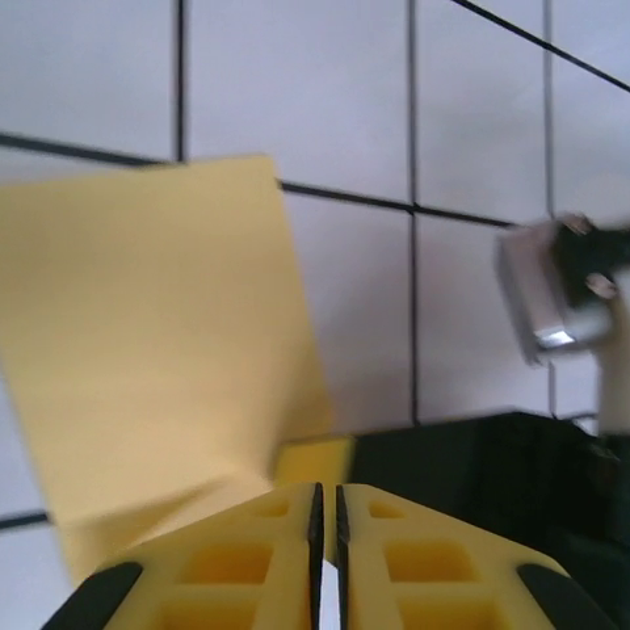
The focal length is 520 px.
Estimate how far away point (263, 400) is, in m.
0.18
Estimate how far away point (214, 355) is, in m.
0.17
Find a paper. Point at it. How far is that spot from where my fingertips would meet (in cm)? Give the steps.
Where the fingertips would meet: at (330, 507), depth ≈ 9.4 cm
Paper: at (143, 340), depth ≈ 15.4 cm
Forward = object depth − fingertip depth = 15.4 − 9.4 = 6.0 cm
Right of the fingertips ≈ -5.5 cm
Down from the fingertips ≈ -2.7 cm
Straight-line distance = √(forward² + right² + down²) = √(6.0² + (-5.5)² + (-2.7)²) = 8.6 cm
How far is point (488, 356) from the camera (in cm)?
24.4
